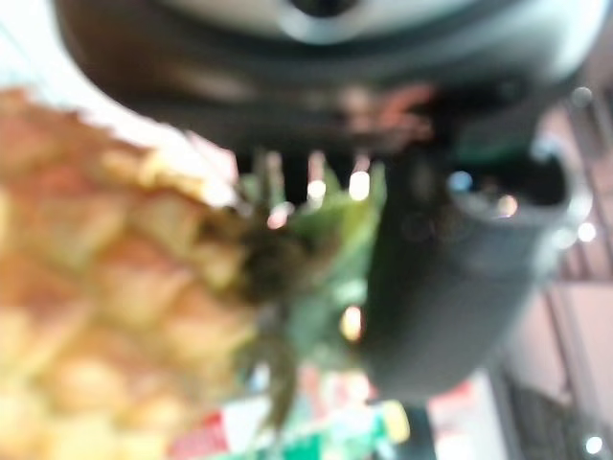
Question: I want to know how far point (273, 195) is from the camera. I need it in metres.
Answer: 0.101 metres

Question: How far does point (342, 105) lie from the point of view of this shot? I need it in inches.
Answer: 2.2 inches

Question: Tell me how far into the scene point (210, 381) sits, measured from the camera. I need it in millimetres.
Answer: 74 millimetres

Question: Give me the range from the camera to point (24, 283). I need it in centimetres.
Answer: 5.6 centimetres

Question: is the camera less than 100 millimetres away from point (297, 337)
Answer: yes

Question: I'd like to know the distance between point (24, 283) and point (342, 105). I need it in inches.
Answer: 2.8 inches

